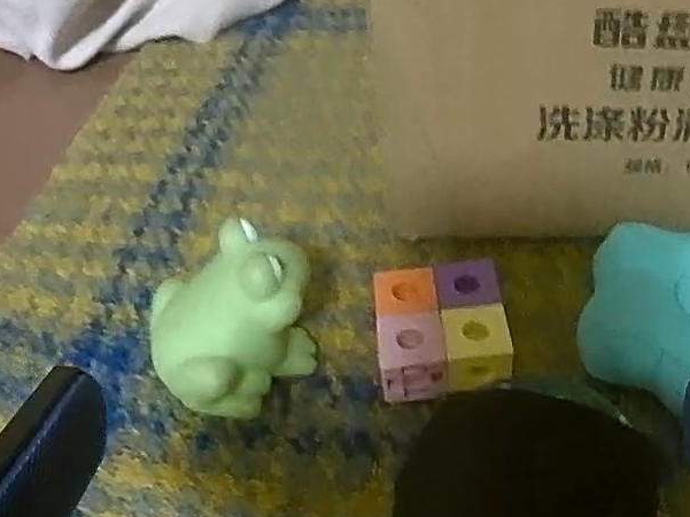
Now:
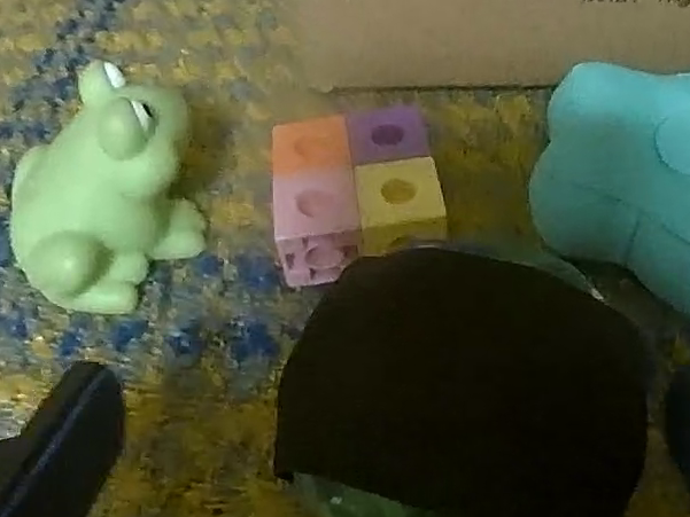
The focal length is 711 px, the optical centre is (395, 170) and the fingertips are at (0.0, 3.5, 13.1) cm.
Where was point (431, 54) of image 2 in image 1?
[500, 214]
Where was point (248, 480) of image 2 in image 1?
out of view
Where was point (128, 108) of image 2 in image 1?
[265, 261]
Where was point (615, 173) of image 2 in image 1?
[644, 319]
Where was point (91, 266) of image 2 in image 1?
[228, 382]
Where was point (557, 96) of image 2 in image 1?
[600, 253]
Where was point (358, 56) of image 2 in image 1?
[441, 215]
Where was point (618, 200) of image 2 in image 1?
[645, 339]
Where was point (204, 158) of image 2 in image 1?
[313, 294]
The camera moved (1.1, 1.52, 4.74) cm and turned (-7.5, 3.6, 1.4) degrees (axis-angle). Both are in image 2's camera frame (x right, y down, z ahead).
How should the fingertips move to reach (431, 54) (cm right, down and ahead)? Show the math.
Same point in image 1: (500, 214)
Lens distortion: small
Corrected for the turn = (500, 214) rotated by (7.5, -3.6, -1.4) degrees = (455, 119)
Disparity in y = 119 - 54 = 65 px
Pixels from centre = 119 - 170 = -51 px
Depth = (focal length × move down - pixels from centre × move ahead) / disparity = (711 × 1.52 - (-51) × 4.74) / 65 = (1080.72 - (-241.74)) / 65 = 1322.46 / 65 = 20.3 cm
Right of the camera = (x - centre x) × depth / focal length = (431 - 395) × 20.3 / 711 = 1.0 cm
Down from the camera = (y - centre y) × depth / focal length = (54 - 170) × 20.3 / 711 = -3.3 cm
Offset = (right, down, depth) - fingertips = (1.0, -3.3, 20.3) - (0.0, 3.5, 13.1) = (1.0, -6.8, 7.2) cm
Between the fingers? no
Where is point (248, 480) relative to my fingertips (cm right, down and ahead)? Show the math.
Same point in image 1: out of view, so can't triangulate
Estimated depth ≈ 13.4 cm
Right of the camera ≈ -3.0 cm
Down from the camera ≈ 6.4 cm
Offset = (right, down, depth) - fingertips = (-3.0, 6.4, 13.4) - (0.0, 3.5, 13.1) = (-3.0, 2.9, 0.3) cm
Between the fingers? no
